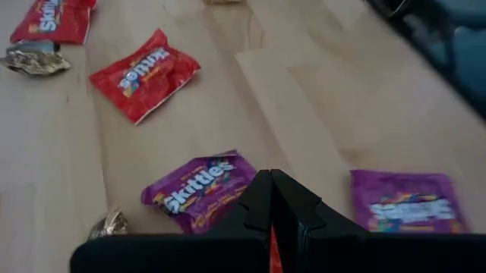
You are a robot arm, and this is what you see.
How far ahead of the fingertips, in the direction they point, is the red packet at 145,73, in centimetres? 12.9 centimetres
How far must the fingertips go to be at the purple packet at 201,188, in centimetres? 7.4 centimetres
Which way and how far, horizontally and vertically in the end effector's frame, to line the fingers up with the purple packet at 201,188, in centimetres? 4.0 centimetres to the left, 3.5 centimetres down
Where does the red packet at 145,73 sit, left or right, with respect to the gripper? Left
